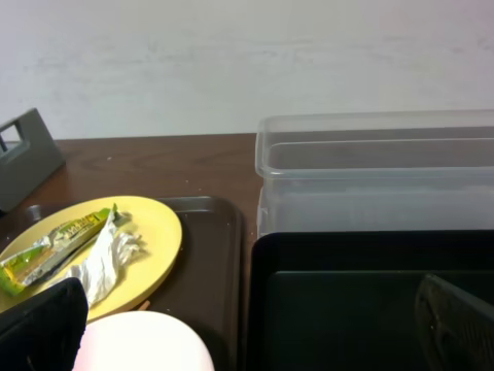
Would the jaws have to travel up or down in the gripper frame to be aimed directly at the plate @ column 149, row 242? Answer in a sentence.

For pointing at the plate @ column 149, row 242, the required vertical shift in the gripper frame is down.

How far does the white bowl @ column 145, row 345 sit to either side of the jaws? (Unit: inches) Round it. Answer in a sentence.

Measured sideways from the fingers, the position of the white bowl @ column 145, row 345 is 3in to the left.

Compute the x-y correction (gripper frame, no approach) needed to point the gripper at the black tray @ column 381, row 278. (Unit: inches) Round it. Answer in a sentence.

The sideways and vertical offset from the gripper's axis to the black tray @ column 381, row 278 is 5in to the right and 5in down.

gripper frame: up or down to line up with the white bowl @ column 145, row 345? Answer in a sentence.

To aim directly at the white bowl @ column 145, row 345, the end effector must shift, in its own frame, down.

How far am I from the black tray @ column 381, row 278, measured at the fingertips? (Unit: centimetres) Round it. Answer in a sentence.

The Euclidean distance from the gripper fingertips to the black tray @ column 381, row 278 is 25cm.

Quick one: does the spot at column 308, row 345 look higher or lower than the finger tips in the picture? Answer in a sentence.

In the picture, the spot at column 308, row 345 appears lower than the finger tips.

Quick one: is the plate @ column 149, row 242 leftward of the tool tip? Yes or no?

yes

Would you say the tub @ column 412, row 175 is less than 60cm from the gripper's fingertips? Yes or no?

yes

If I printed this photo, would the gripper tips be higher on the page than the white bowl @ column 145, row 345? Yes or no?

Yes.

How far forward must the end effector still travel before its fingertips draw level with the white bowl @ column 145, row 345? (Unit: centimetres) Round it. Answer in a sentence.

The white bowl @ column 145, row 345 lies ahead of the gripper tips, along the gripper axis, by 9cm.

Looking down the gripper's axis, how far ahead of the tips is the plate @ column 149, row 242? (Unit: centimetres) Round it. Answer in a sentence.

The approach-axis offset between the TCP and the plate @ column 149, row 242 is 23cm.

